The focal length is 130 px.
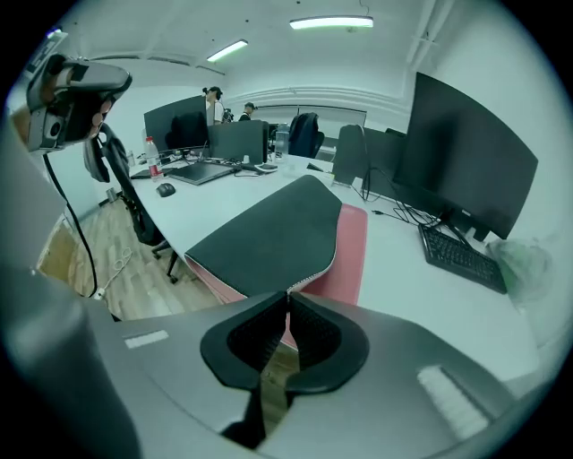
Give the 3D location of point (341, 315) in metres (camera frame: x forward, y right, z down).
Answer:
(0.062, 0.029, 0.048)

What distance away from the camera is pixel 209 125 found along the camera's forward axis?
0.733 metres

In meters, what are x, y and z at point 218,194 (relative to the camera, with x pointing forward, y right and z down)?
(0.404, -0.228, -0.102)

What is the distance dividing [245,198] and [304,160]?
2.517 ft

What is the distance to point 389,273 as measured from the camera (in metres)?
0.205

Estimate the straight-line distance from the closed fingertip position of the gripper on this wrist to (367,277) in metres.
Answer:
0.173

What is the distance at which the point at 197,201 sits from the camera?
1.192 ft

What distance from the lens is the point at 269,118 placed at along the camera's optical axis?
3.443 meters

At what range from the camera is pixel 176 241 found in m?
0.230

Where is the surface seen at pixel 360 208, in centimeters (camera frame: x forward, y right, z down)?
(39.3, 22.6, -5.6)

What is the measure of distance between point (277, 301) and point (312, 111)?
4.128 m

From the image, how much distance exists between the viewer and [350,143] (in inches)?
17.41

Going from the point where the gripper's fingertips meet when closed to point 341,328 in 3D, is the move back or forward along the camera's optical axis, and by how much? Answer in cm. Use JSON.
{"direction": "back", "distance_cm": 5.5}

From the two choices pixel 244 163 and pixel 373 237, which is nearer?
pixel 373 237

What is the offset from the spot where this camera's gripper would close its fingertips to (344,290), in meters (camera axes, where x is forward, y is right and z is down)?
(0.076, 0.091, 0.044)

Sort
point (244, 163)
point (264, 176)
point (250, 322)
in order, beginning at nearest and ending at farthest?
point (250, 322) < point (264, 176) < point (244, 163)

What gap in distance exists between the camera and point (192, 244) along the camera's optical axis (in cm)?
23.0

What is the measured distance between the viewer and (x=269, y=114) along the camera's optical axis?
3364 mm

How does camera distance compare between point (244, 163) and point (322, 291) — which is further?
point (244, 163)

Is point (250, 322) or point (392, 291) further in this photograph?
point (392, 291)

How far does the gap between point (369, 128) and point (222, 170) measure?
0.626 metres

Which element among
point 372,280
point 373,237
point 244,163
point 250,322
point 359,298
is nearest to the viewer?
point 250,322

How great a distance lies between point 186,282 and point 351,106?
4.185 meters

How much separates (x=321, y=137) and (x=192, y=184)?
1276 millimetres

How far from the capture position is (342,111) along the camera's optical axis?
2516 millimetres

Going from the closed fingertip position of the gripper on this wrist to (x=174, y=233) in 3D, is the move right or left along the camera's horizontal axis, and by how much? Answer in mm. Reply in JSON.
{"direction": "left", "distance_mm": 245}

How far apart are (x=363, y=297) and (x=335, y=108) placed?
3921 mm
